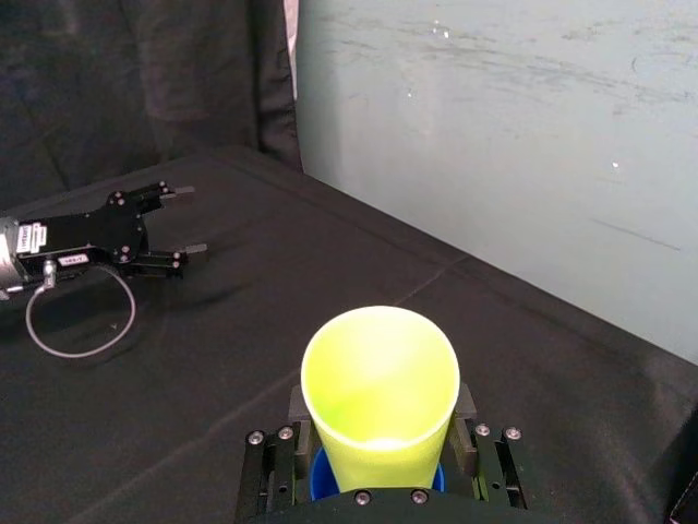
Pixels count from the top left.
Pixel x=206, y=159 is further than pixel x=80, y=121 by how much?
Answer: 4.4 inches
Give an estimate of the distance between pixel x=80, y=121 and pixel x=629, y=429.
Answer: 32.6 inches
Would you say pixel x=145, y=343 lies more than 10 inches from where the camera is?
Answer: Yes
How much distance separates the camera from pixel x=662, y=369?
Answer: 14.0 inches
